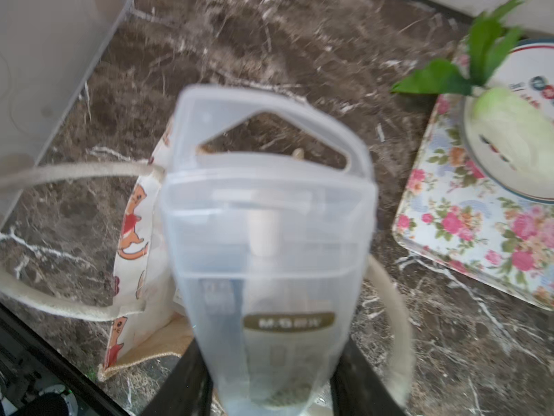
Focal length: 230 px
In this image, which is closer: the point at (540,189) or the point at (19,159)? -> The point at (540,189).
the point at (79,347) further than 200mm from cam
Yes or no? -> Yes.
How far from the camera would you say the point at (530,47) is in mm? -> 314mm.
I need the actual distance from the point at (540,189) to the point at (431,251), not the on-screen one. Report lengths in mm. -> 138mm.
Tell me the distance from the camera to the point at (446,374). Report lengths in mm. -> 301mm.
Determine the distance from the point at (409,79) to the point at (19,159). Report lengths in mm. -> 668mm.
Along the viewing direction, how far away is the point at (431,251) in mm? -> 315mm.
